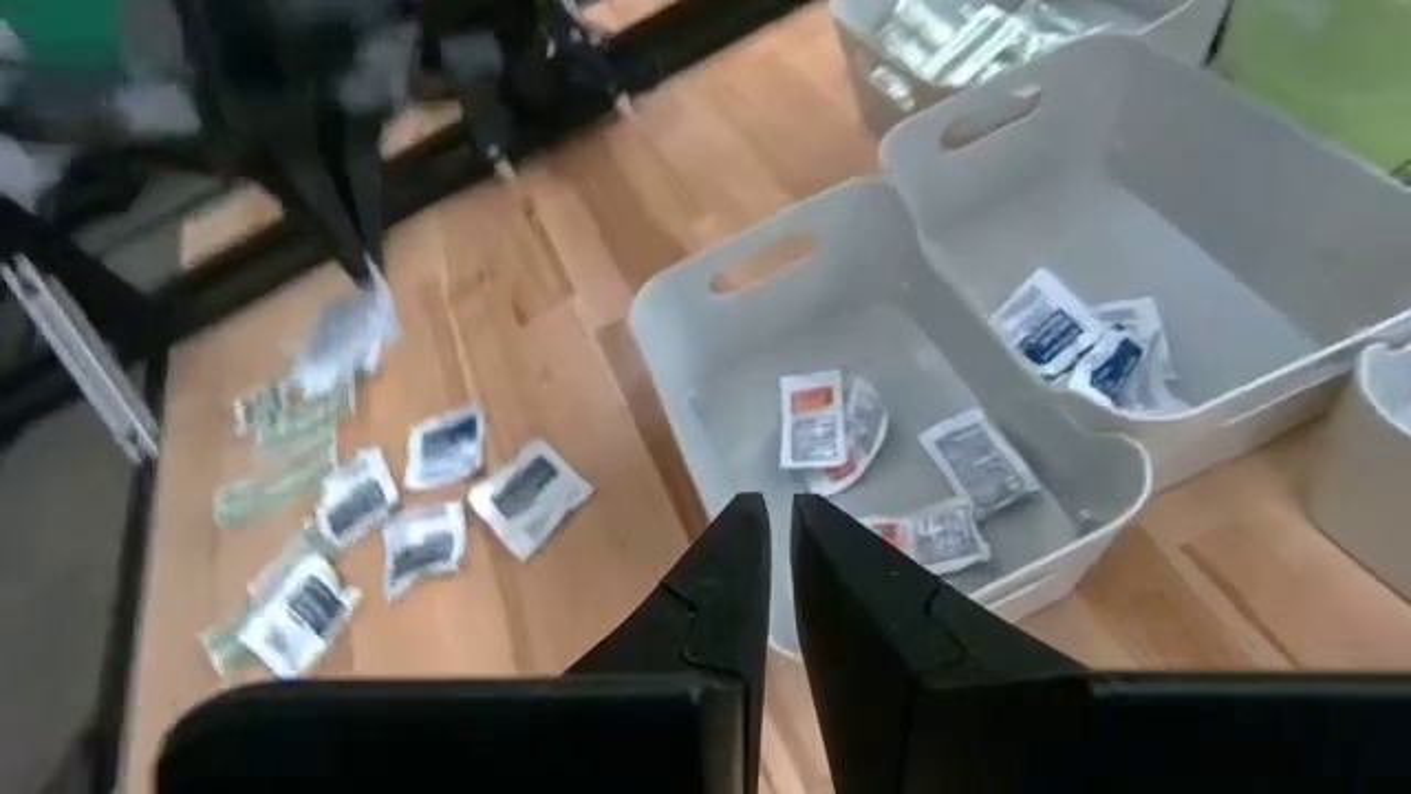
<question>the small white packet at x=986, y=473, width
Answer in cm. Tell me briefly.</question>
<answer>Edge to edge, the small white packet at x=986, y=473 spans 3.1 centimeters.</answer>
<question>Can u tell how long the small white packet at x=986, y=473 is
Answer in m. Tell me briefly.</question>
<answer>A ruler laid along the small white packet at x=986, y=473 would read about 0.050 meters.</answer>
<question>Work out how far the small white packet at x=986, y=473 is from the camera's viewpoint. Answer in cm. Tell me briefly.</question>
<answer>The distance between the lens and the small white packet at x=986, y=473 is 31.1 centimeters.</answer>
